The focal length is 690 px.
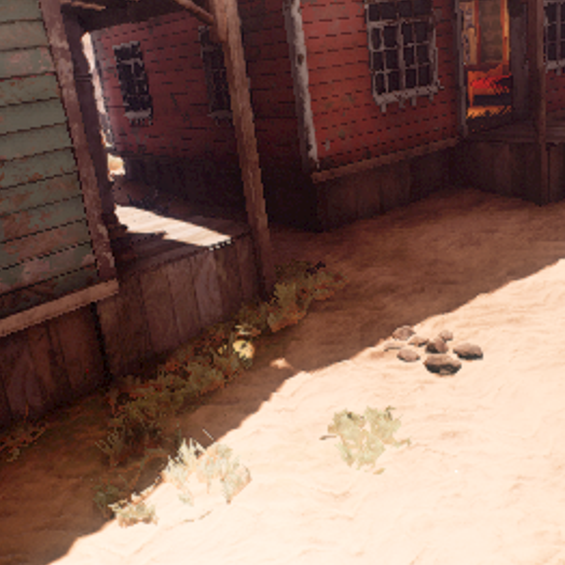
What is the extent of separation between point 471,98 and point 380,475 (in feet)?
40.8

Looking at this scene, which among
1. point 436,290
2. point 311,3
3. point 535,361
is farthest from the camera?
point 311,3

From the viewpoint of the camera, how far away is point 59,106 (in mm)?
5845

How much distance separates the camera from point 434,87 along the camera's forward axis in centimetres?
1107

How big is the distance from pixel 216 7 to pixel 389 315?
3541 millimetres

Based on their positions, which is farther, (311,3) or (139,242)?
(311,3)

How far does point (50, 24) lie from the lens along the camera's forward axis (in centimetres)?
565

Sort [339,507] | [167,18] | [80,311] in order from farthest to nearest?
[167,18], [80,311], [339,507]

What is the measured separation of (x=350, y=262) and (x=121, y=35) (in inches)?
331

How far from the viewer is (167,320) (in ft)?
22.8

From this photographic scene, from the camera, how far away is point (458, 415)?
17.4 ft

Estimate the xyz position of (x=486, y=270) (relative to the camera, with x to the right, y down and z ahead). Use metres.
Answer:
(2.37, -0.16, 8.04)

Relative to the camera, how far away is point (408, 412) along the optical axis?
5436mm

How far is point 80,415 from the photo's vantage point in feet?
20.5

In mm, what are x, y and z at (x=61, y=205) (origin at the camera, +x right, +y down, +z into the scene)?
(-1934, -685, 6004)

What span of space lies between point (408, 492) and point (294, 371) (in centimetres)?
198

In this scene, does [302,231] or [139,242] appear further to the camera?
[302,231]

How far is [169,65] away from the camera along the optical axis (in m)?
12.9

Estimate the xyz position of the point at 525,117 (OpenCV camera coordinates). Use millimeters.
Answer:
(4398, -3025, 12390)

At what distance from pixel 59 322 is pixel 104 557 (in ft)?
8.12

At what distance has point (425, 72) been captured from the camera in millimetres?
11964

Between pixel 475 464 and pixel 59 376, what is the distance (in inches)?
148
